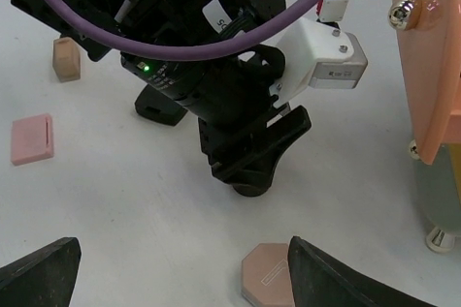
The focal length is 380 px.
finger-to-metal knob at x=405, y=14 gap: 24.5 centimetres
